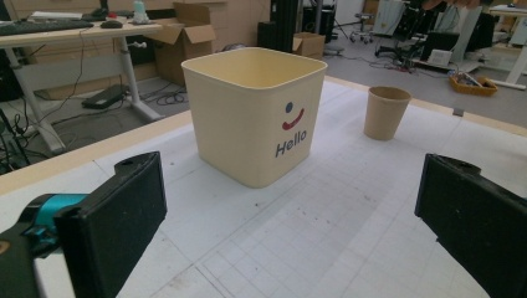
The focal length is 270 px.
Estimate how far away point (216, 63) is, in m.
0.404
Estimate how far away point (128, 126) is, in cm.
189.2
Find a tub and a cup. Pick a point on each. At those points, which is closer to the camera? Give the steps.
Tub: at (256, 114), depth ≈ 30.9 cm
Cup: at (385, 112), depth ≈ 46.4 cm
Comparison: 30.9 < 46.4
Closer to the camera: tub
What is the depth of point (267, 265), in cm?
26.9
